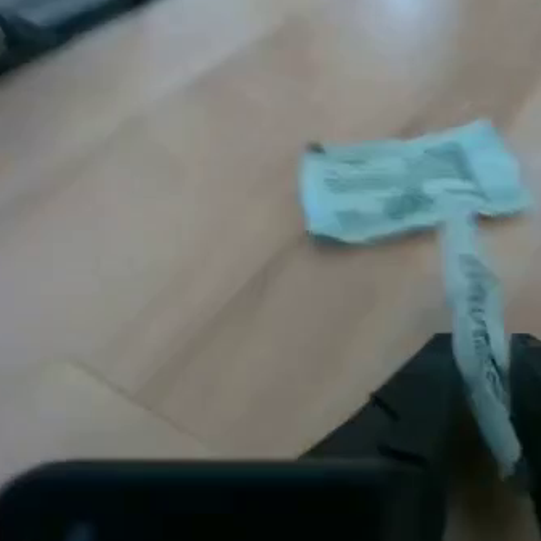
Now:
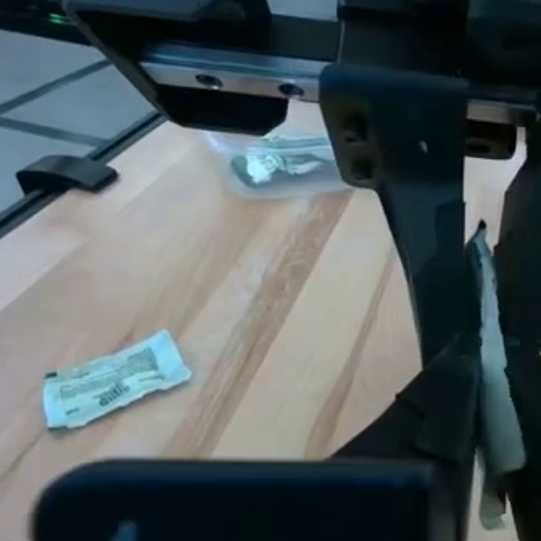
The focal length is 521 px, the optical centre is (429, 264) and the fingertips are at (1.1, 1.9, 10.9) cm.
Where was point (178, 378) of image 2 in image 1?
[509, 203]
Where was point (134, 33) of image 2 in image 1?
out of view
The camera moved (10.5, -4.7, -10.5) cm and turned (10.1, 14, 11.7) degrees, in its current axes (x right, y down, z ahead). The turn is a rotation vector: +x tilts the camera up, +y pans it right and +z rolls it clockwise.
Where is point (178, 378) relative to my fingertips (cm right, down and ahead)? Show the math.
In image 1: (509, 203)
Lens distortion: small
Without the rotation = (509, 203) rotated by (-10.1, -14, -11.7) degrees = (377, 293)
Disparity in x = 377 - 178 = 199 px
Pixels from centre = 377 - 429 = -52 px
Depth = (focal length * move right - pixels from centre * move ahead) / disparity = (521 * 10.5 - (-52) * (-10.5)) / 199 = (5470.5 - 546) / 199 = 4924.5 / 199 = 24.7 cm
Right of the camera = (x - centre x) * depth / focal length = (178 - 429) * 24.7 / 521 = -11.9 cm
Down from the camera = (y - centre y) * depth / focal length = (378 - 264) * 24.7 / 521 = 5.4 cm
Offset = (right, down, depth) - fingertips = (-11.9, 5.4, 24.7) - (1.1, 1.9, 10.9) = (-13.0, 3.5, 13.8) cm
Between the fingers? no
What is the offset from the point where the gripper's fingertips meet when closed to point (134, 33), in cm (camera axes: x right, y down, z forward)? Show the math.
In image 1: out of view, so can't triangulate
Depth by eye ~ 11.2 cm
Right of the camera = (x - centre x) * depth / focal length = (134 - 429) * 11.2 / 521 = -6.3 cm
Down from the camera = (y - centre y) * depth / focal length = (33 - 264) * 11.2 / 521 = -5.0 cm
Offset = (right, down, depth) - fingertips = (-6.3, -5.0, 11.2) - (1.1, 1.9, 10.9) = (-7.4, -6.9, 0.3) cm
Between the fingers? no
